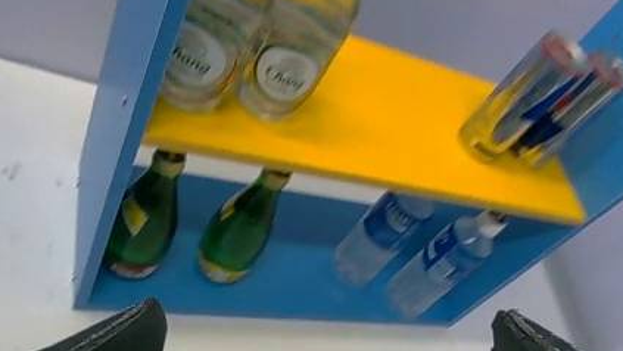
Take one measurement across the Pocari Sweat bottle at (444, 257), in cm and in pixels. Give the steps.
Physical size ~ 6.0 cm
Opposite edges: (430, 241), (463, 277)
Size in pixels = sqrt((463 - 430)**2 + (277 - 241)**2) = 49 px
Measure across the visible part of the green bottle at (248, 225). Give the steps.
Physical size ~ 6.0 cm
Opposite edges: (219, 211), (269, 236)
Size in pixels = sqrt((269 - 219)**2 + (236 - 211)**2) = 56 px
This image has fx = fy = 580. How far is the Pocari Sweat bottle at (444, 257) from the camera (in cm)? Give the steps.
Distance from the camera = focal length * physical size / size in pixels = 580 * 6.0 / 49 = 71.0 cm
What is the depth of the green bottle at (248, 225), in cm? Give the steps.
Distance from the camera = focal length * physical size / size in pixels = 580 * 6.0 / 56 = 62.1 cm
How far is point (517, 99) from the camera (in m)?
0.552
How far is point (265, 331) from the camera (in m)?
0.693
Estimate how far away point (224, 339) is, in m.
0.660
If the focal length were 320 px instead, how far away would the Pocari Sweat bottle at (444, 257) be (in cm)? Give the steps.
Distance from the camera = focal length * physical size / size in pixels = 320 * 6.0 / 49 = 39.2 cm
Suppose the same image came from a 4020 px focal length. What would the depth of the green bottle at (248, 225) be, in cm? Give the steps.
Distance from the camera = focal length * physical size / size in pixels = 4020 * 6.0 / 56 = 430.7 cm
